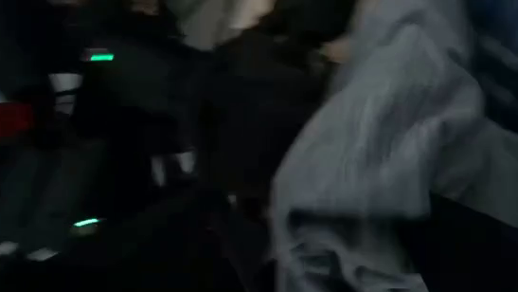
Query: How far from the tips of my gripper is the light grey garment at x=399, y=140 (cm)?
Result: 3.6 cm
